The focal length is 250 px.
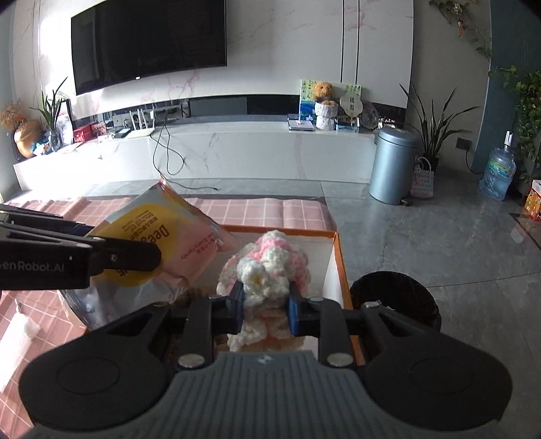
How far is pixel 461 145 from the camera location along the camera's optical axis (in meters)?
1.487

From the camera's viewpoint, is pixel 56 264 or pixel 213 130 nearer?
pixel 56 264

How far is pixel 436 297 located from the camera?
0.789 meters

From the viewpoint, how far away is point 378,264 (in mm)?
952

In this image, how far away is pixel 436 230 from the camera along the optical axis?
1.119m

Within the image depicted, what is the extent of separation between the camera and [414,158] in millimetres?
1151

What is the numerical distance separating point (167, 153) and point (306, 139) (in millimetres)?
845

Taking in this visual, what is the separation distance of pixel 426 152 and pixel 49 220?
1.793m

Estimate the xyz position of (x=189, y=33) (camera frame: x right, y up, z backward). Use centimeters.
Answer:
(-46.0, 114.2, -111.2)

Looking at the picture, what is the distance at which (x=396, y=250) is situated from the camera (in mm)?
1012

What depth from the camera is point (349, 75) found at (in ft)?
4.327

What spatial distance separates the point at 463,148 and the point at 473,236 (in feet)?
2.963

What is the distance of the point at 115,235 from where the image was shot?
0.147 meters

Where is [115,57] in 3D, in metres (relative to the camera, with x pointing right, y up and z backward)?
(-1.009, 1.131, -1.167)

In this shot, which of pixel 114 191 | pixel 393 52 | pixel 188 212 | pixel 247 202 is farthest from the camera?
pixel 114 191

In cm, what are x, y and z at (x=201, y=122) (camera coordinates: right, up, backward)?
(-44.3, 70.2, -154.9)

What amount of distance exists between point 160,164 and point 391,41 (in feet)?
5.580

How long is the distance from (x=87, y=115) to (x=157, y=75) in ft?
2.428

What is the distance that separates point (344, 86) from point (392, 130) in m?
0.443

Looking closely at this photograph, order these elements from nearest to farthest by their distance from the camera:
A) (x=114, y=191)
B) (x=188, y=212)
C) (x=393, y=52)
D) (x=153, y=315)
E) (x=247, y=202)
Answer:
(x=153, y=315)
(x=188, y=212)
(x=247, y=202)
(x=393, y=52)
(x=114, y=191)

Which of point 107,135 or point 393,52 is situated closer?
point 393,52

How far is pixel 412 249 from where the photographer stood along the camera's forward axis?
101.0cm
